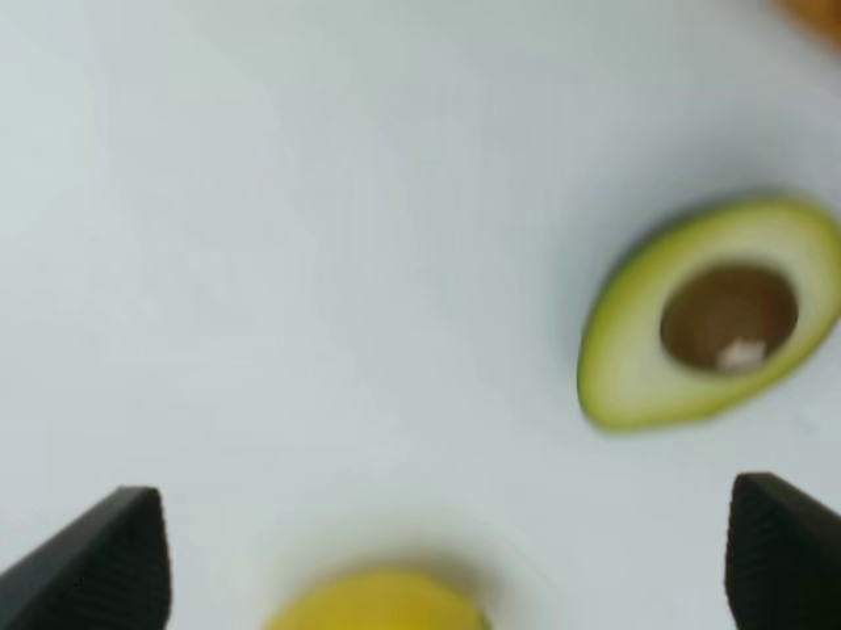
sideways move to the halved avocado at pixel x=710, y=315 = right 7.8 centimeters
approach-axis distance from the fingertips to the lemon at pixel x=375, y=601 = 11.3 centimeters
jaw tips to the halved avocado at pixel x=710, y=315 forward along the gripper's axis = 10.9 centimeters
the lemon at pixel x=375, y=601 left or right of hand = left
